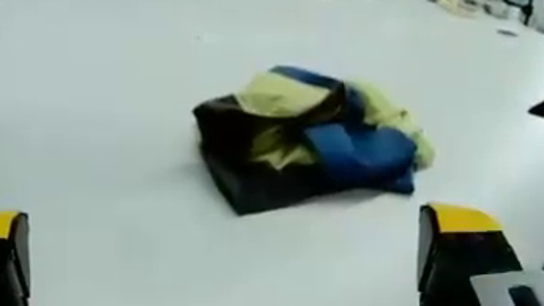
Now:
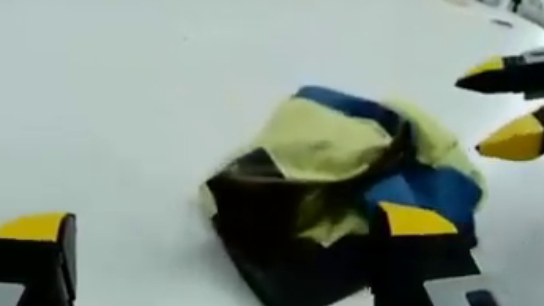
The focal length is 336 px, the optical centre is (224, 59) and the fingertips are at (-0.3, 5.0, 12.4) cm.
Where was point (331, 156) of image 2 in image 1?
[283, 105]
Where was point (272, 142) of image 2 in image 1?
[242, 93]
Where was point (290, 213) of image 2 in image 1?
[250, 138]
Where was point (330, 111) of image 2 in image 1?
[292, 79]
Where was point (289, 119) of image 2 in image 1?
[260, 82]
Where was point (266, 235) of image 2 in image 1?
[233, 154]
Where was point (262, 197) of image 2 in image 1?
[225, 119]
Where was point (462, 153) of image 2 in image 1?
[409, 121]
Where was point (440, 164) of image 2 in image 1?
[384, 125]
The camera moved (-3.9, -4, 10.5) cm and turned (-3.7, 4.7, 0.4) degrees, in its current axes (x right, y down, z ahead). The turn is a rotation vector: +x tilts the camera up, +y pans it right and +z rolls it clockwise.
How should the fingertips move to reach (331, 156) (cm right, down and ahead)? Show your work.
Same point in image 1: (283, 105)
Lens distortion: too large to triangulate
Depth ≈ 20.3 cm
Right of the camera ≈ 6.9 cm
Down from the camera ≈ 6.3 cm
Offset = (right, down, depth) − fingertips = (6.9, 6.3, 20.3) − (-0.3, 5.0, 12.4) = (7.2, 1.3, 7.9) cm
Between the fingers? no
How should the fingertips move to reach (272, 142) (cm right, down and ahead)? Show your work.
Same point in image 1: (242, 93)
Lens distortion: small
Corrected for the turn = (242, 93) rotated by (3.7, -4.7, -0.4) degrees = (215, 71)
Parallax in y = 71 − 142 = -71 px
Pixels from centre = 71 − 59 = 12 px
Depth = (focal length × move down − pixels from centre × move ahead) / parallax = (336 × (-4) − 12 × 10.5) / (-71) = (-1344 − 126) / (-71) = -1470 / (-71) = 20.7 cm
Right of the camera ≈ 3.0 cm
Down from the camera ≈ 5.3 cm
Offset = (right, down, depth) − fingertips = (3.0, 5.3, 20.7) − (-0.3, 5.0, 12.4) = (3.3, 0.3, 8.3) cm
Between the fingers? no
